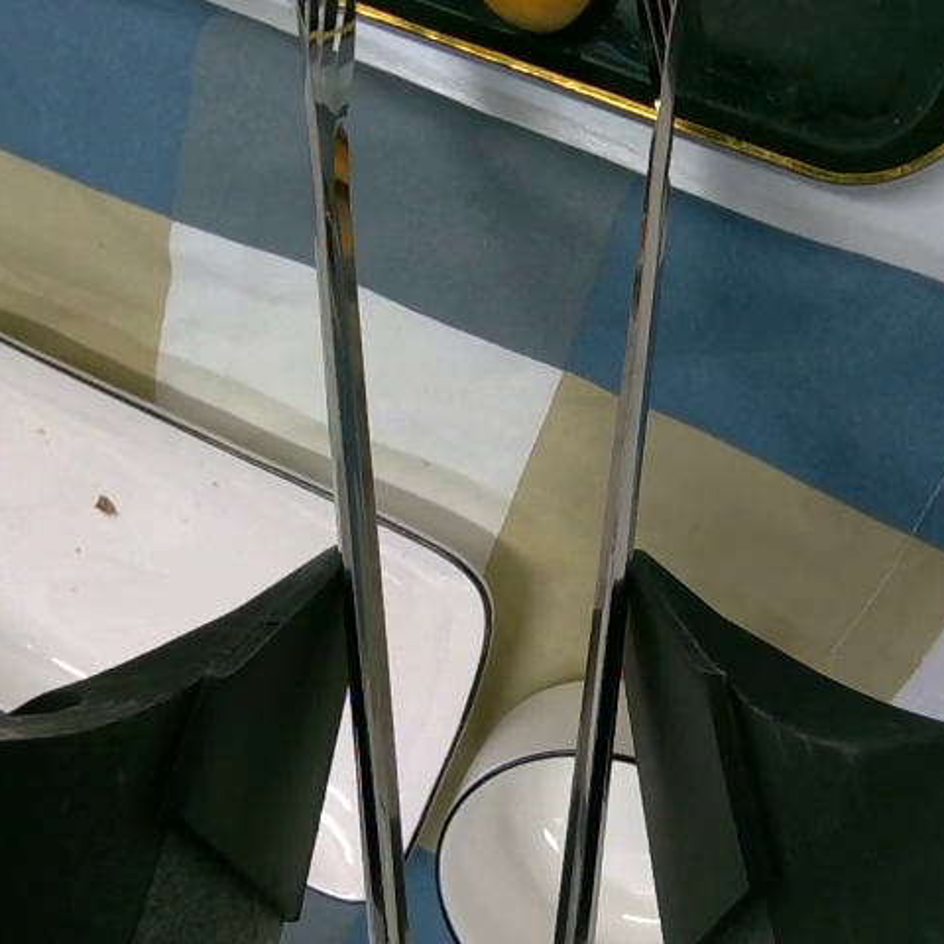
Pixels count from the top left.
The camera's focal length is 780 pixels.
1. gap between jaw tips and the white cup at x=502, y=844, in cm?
About 15.3 cm.
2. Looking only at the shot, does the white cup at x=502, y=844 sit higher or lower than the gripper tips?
Lower.
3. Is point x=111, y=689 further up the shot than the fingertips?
No.
